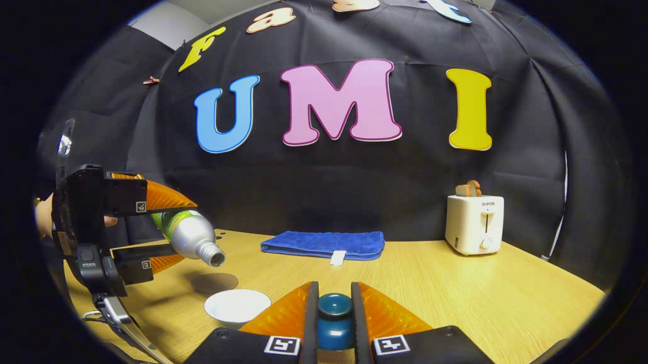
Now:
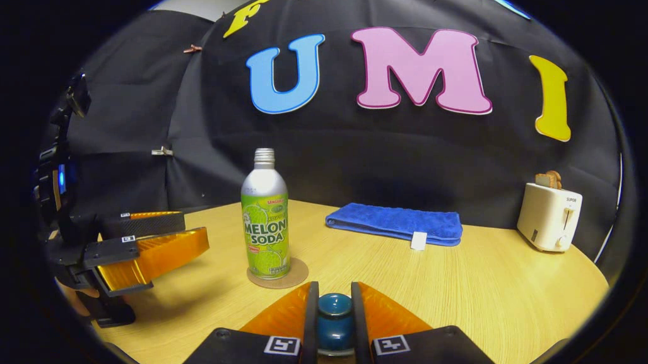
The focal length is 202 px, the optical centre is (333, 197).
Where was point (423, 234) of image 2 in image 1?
[342, 252]
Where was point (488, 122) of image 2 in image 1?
[400, 145]
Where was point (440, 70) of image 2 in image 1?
[353, 104]
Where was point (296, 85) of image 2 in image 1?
[233, 126]
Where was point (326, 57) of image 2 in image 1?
[259, 98]
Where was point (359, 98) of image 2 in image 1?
[285, 136]
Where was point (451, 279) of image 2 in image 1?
hidden
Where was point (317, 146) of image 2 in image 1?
[252, 181]
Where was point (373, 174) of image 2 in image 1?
[301, 203]
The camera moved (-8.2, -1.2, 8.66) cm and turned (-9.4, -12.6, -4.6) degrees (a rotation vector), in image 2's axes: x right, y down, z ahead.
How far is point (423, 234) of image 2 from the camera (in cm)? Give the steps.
Match in image 1: (342, 252)
Lens distortion: too large to triangulate
Depth by eye: about 44.4 cm
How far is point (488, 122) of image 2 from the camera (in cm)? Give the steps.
Match in image 1: (400, 145)
Lens distortion: too large to triangulate
Depth by eye: about 39.6 cm
